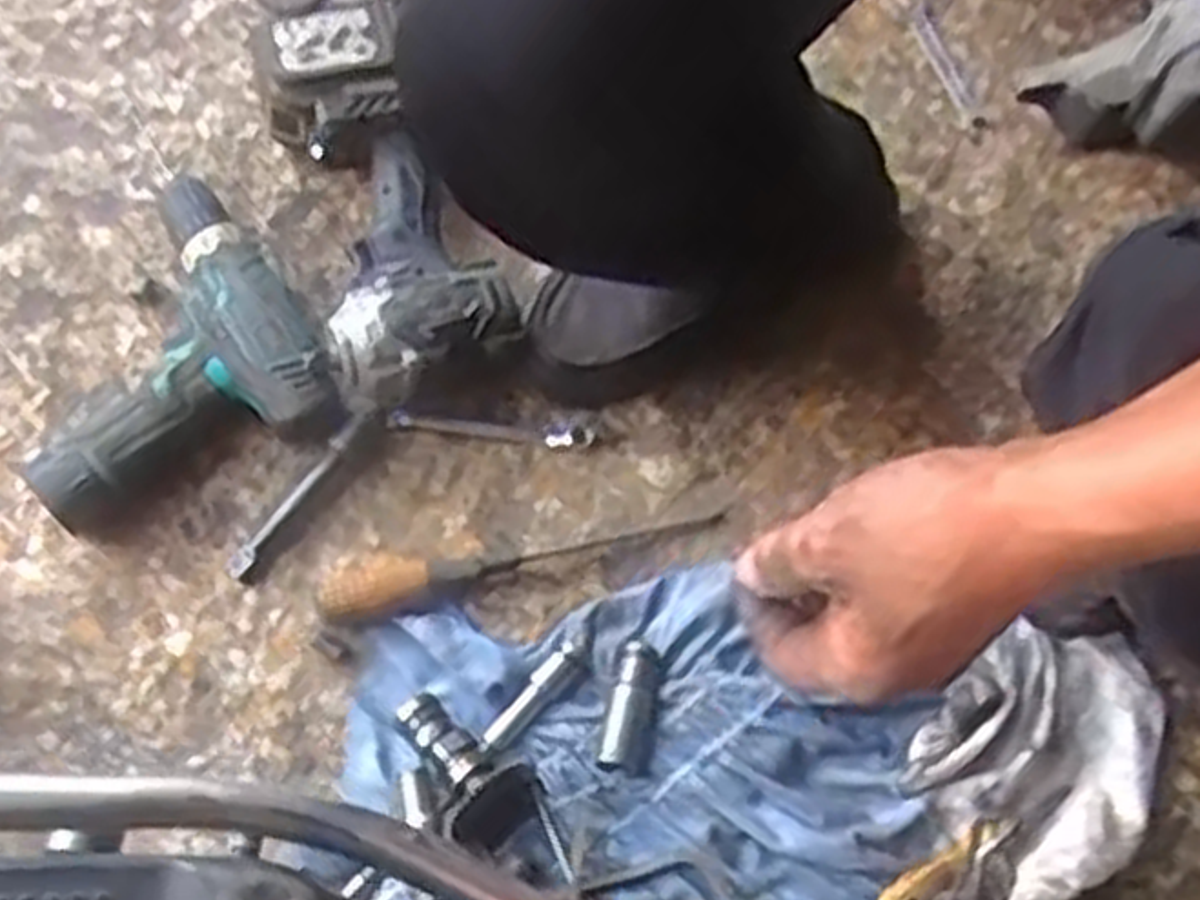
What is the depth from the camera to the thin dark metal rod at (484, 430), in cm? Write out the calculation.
Edges: (387, 427), (609, 437)
Actual size across the line of sight ~ 14.0 cm
Size in the image = sqrt((609 - 387)**2 + (437 - 427)**2) = 222 px
Focal length ~ 1460 px
Depth = focal length * actual size / size in the image = 1460 * 14.0 / 222 = 92.1 cm
